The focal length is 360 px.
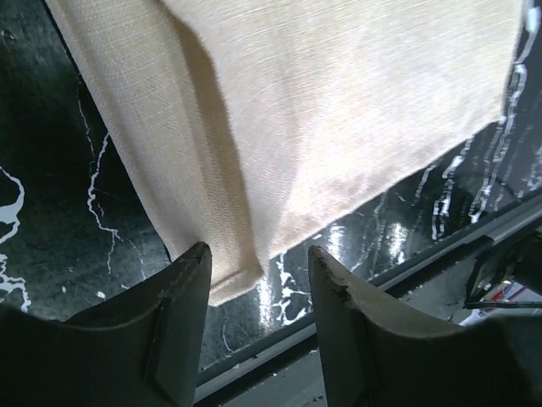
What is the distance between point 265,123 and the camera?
0.15 meters

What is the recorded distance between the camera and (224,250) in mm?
167

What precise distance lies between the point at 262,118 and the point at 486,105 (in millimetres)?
174

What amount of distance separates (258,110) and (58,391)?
12.5 centimetres

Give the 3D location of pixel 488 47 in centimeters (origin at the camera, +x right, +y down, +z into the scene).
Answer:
(13.5, -9.7, 22.1)

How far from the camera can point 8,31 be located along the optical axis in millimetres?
98

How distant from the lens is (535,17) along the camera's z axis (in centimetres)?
24.4

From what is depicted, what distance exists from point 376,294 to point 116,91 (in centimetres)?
10.4

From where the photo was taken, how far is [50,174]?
119 millimetres

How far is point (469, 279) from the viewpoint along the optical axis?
390mm

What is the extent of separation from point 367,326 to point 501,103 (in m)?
0.24

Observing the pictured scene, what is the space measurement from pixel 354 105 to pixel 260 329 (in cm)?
14.4

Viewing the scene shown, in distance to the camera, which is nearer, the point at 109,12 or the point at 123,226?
the point at 109,12

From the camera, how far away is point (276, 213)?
176 millimetres

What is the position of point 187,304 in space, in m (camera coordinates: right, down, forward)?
(-0.023, 0.028, 0.100)

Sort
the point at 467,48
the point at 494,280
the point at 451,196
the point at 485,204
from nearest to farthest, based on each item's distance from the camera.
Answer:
1. the point at 467,48
2. the point at 451,196
3. the point at 485,204
4. the point at 494,280

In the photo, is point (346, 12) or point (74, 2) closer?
point (74, 2)

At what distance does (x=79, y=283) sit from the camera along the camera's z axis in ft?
0.47

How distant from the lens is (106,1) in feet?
0.35

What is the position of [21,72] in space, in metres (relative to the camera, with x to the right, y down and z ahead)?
(-0.074, -0.039, 0.103)

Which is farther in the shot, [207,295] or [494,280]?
[494,280]

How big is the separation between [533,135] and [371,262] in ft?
0.68

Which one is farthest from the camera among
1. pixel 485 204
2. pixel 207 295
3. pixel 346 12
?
pixel 485 204
